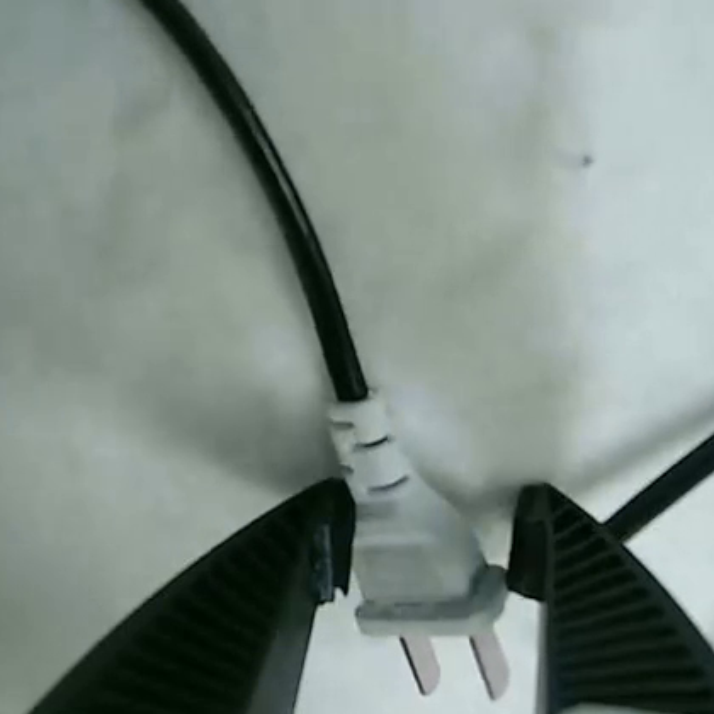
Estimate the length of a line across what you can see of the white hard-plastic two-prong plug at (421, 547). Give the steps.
True size ~ 2.0 cm
Edges: (355, 557), (476, 540)
Size in pixels = sqrt((476 - 355)**2 + (557 - 540)**2) = 122 px
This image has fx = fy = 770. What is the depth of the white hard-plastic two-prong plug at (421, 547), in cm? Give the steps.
Distance = focal length * true size / size in pixels = 770 * 2.0 / 122 = 12.6 cm
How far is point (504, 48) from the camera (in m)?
0.085
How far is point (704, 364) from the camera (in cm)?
10.4
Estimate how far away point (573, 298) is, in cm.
10.0
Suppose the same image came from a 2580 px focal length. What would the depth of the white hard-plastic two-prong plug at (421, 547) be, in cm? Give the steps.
Distance = focal length * true size / size in pixels = 2580 * 2.0 / 122 = 42.3 cm
